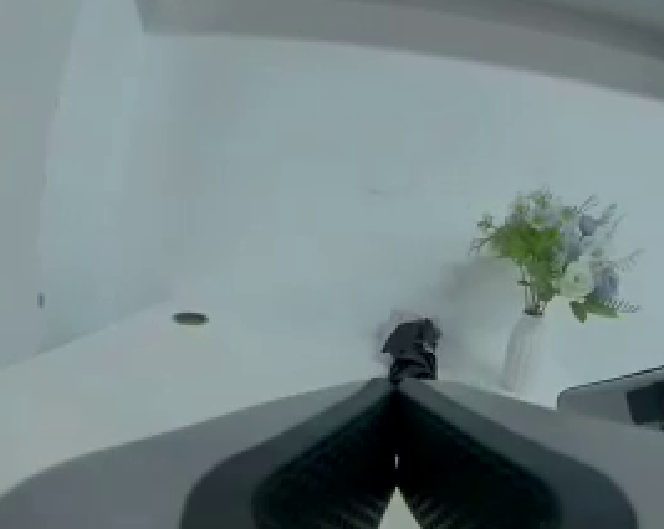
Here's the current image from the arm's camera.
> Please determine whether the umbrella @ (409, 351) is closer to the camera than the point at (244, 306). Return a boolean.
True
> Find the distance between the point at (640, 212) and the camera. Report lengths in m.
0.598 m.
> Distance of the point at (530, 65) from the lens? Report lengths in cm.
Maybe 59.4 cm.
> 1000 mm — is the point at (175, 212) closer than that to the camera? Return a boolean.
True
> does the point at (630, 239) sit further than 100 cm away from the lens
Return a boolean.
False
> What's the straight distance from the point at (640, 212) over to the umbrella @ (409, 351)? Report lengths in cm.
Looks like 54.7 cm.
